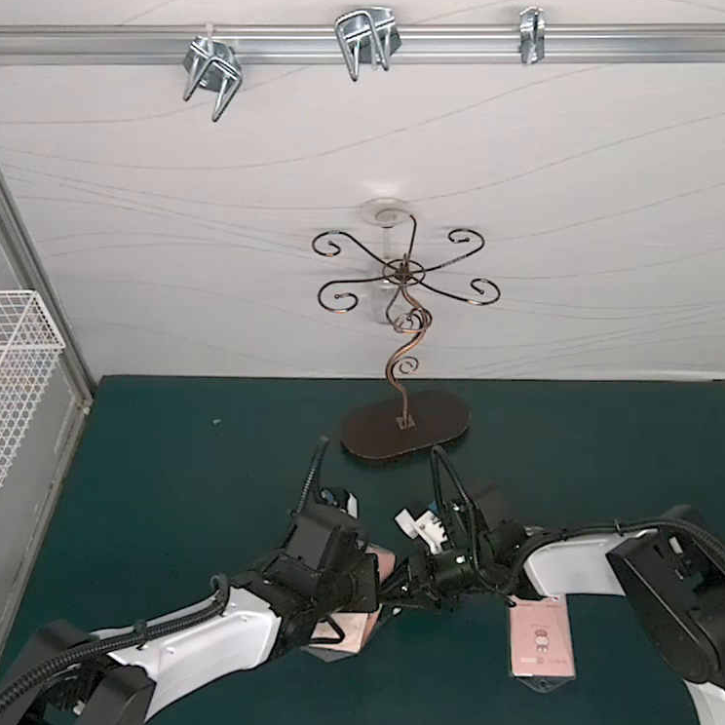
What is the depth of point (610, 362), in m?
1.224
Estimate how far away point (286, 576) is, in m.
0.718
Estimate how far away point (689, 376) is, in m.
1.293
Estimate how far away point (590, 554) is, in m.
0.669
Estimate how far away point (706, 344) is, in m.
1.226
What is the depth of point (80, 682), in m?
0.498
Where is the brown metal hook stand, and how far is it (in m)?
(395, 429), 1.159 m
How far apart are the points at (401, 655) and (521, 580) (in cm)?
23.0
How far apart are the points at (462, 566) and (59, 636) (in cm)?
50.7
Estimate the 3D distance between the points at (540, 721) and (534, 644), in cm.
9.4
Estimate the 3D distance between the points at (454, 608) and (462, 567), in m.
0.088
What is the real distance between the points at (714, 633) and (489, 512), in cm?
32.0
